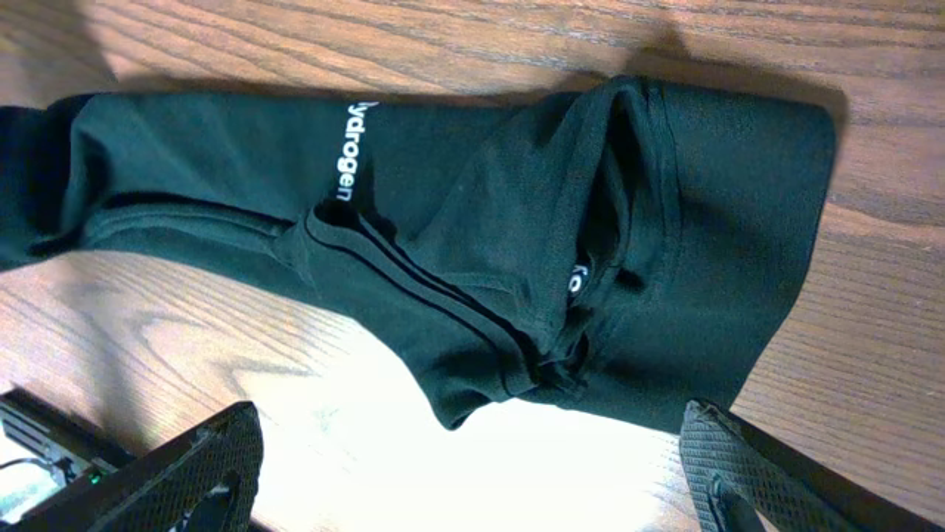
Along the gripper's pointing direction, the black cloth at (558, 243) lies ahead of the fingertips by 11.2 cm.
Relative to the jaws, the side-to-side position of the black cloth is 3.7 cm to the right.
